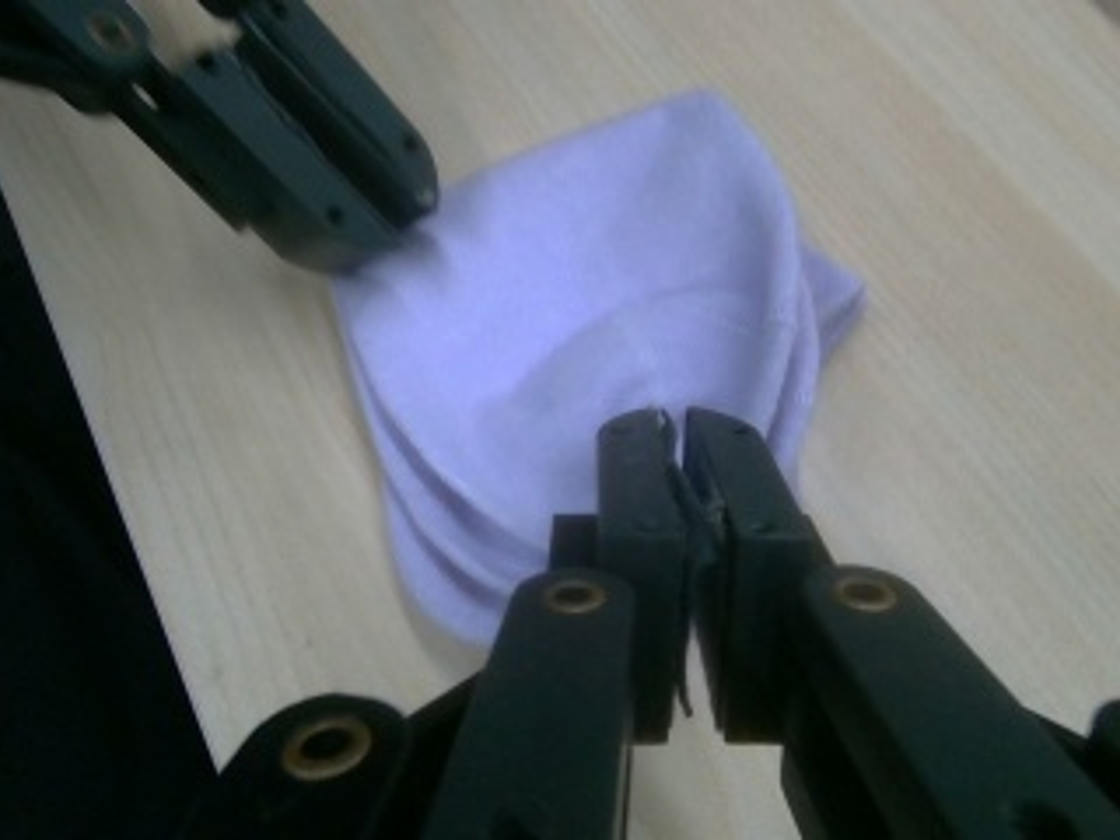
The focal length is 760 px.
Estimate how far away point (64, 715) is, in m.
0.21
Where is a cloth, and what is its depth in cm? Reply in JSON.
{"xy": [610, 288], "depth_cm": 14.3}
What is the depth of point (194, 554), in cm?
14.0
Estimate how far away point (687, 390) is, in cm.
12.3
